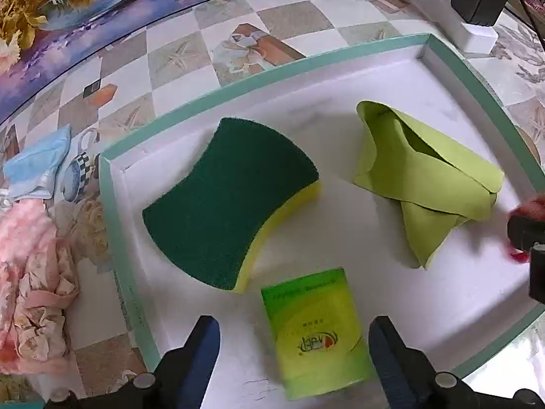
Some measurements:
If the arm must stay on the far side of the green tissue pack from the green-and-yellow sponge, which side of the green tissue pack should it be on, right or left?
right

Rotate the picture so its left edge becomes the top. Is the green-and-yellow sponge now above or below the green tissue pack?
above

Right or left: which direction should I push the folded lime cloth located at (x=426, y=177) to close its gap with the photo's centre line?
left

